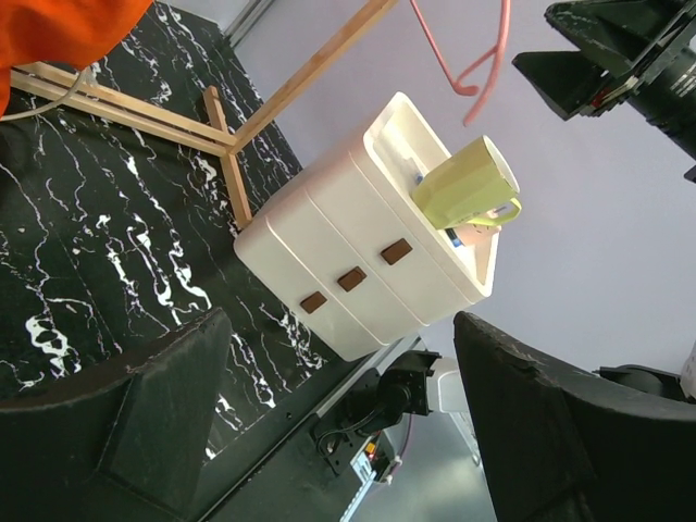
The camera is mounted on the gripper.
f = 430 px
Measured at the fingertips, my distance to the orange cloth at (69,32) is two hundred eighty-nine millimetres.
